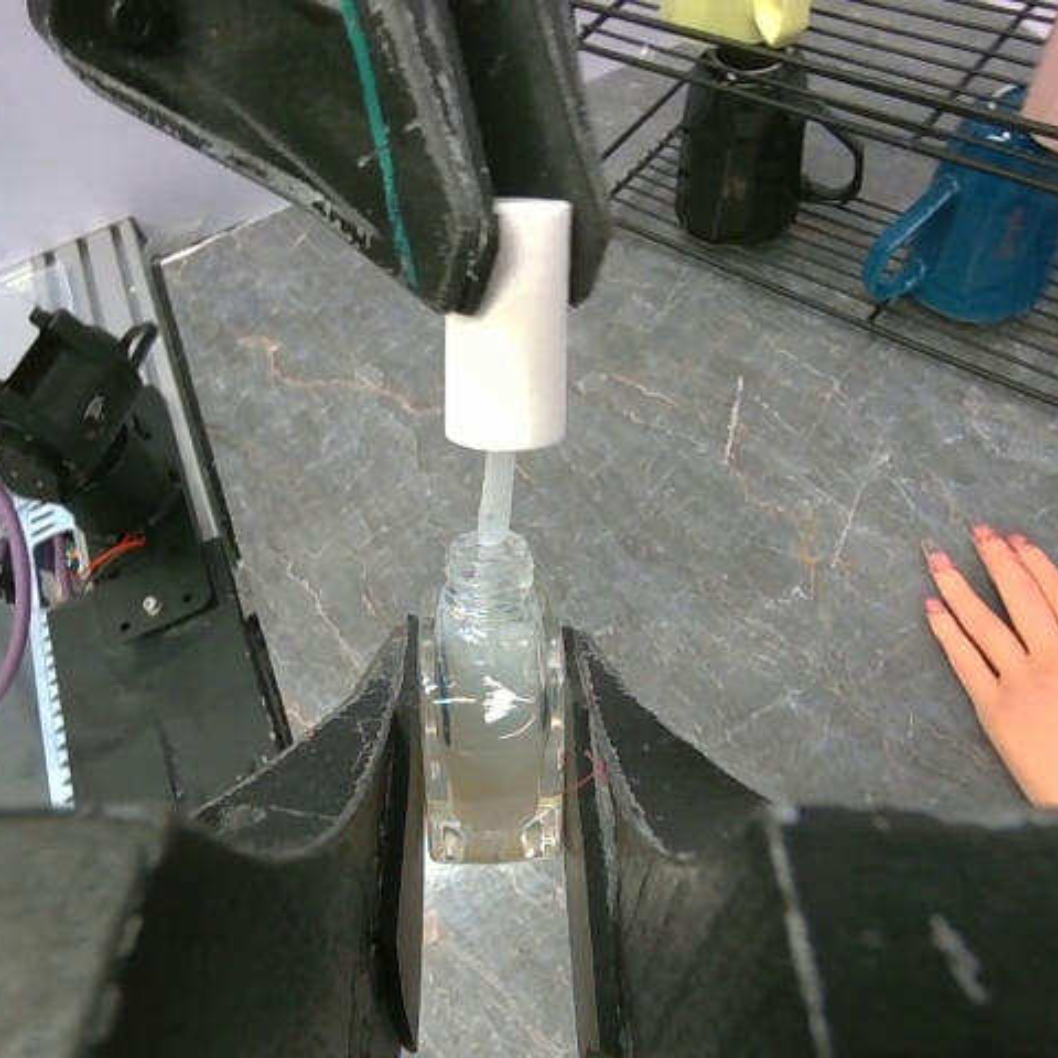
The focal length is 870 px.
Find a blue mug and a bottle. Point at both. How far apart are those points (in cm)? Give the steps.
Blue mug: pixel (984, 236), depth ≈ 47.6 cm
Bottle: pixel (488, 649), depth ≈ 12.0 cm
Difference across the image ≈ 32.2 cm
Depth difference = 47.6 − 12.0 = 35.6 cm
Distance = √(difference across the image² + depth difference²) = √(32.2² + 35.6²) = 48.0 cm
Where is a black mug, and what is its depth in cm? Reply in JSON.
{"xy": [743, 186], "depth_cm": 54.8}
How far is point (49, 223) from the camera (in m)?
0.717
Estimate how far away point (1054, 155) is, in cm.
41.5
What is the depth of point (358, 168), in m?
0.107
